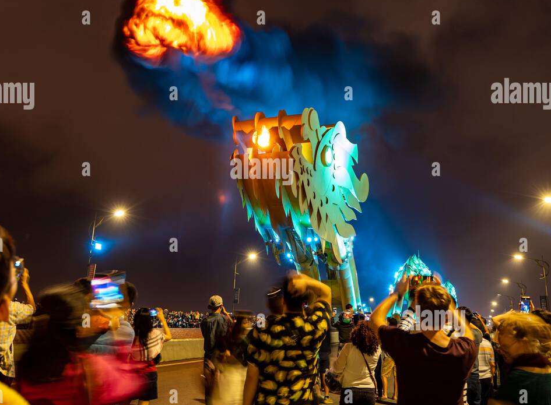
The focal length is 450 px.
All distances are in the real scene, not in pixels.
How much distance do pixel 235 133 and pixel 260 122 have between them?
237 centimetres

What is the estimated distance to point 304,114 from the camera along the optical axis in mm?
32063

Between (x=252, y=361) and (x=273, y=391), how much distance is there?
0.92ft

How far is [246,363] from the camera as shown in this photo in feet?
13.0

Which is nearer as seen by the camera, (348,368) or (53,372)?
(53,372)

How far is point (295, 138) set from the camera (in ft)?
110

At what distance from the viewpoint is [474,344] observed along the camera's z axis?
3.48 metres

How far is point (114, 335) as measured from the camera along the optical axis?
4431mm

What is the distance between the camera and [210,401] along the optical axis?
4.38m

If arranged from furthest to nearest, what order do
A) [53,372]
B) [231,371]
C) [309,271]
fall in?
[309,271], [231,371], [53,372]

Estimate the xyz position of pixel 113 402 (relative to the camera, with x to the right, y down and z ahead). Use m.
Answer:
(-1.27, 1.58, 3.52)

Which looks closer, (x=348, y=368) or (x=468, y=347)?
(x=468, y=347)

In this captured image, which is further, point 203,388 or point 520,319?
point 203,388

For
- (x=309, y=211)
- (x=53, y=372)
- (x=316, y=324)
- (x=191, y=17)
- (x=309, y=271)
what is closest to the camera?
(x=53, y=372)

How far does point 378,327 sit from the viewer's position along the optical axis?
143 inches

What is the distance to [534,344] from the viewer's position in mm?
3293

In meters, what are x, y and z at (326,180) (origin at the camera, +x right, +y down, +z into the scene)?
(3.70, -1.64, 32.89)

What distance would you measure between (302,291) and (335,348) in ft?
28.4

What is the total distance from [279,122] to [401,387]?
3139cm

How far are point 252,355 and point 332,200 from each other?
98.0 feet

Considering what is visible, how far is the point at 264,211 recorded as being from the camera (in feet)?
119

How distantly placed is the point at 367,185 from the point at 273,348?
107ft

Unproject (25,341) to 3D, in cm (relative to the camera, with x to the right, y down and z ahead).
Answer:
(-184, 102, 327)
